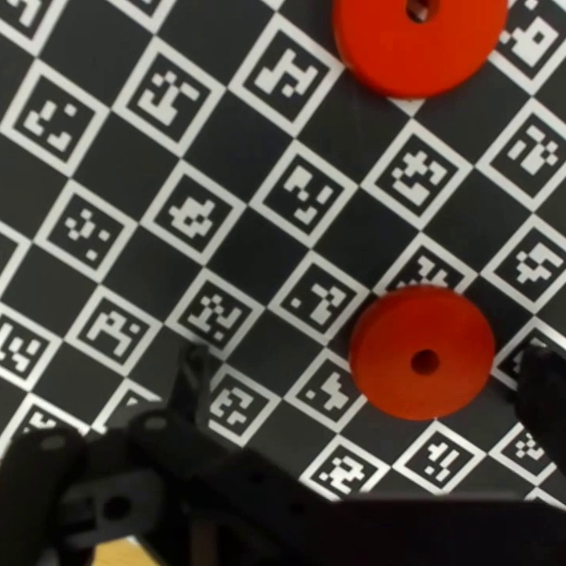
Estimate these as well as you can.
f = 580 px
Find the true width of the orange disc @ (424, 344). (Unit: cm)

3.7 centimetres

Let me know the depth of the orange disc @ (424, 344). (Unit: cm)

14.6 centimetres

